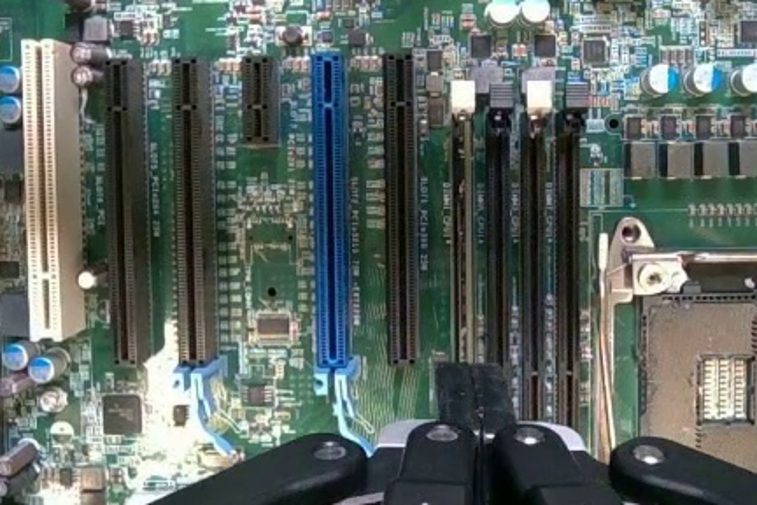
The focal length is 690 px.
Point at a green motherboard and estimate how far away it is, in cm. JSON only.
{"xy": [275, 288], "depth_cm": 20.6}
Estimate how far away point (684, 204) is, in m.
0.202
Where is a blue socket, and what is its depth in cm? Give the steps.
Position in the image: (328, 216)
Edges: (328, 51), (334, 370)
Size in pixels = √((334 − 328)² + (370 − 51)²) = 319 px
Actual size ≈ 9.0 cm
Depth = focal length × actual size / size in pixels = 690 × 9.0 / 319 = 19.5 cm
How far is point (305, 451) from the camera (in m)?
0.103
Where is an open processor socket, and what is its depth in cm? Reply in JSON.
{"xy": [726, 365], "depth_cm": 20.2}
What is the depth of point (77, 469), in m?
0.208
